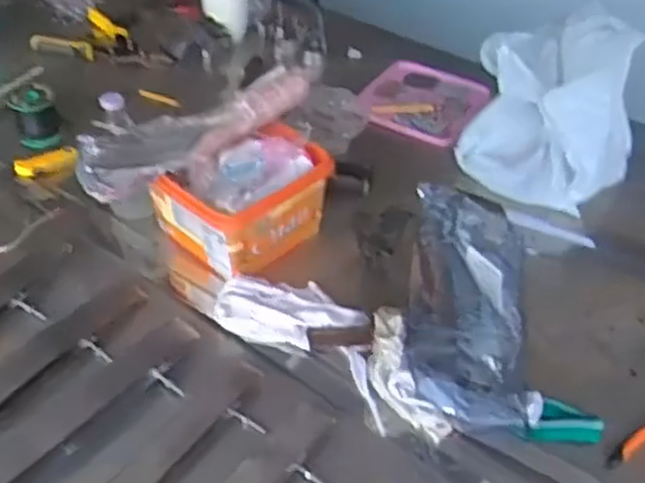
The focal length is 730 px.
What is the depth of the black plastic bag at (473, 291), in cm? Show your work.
Edges: (449, 186), (479, 429)
Physical size: about 29.7 cm
Size in the image = sqrt((479 - 449)^2 + (429 - 186)^2) = 245 px
Depth = focal length * physical size / size in the image = 730 * 29.7 / 245 = 88.5 cm
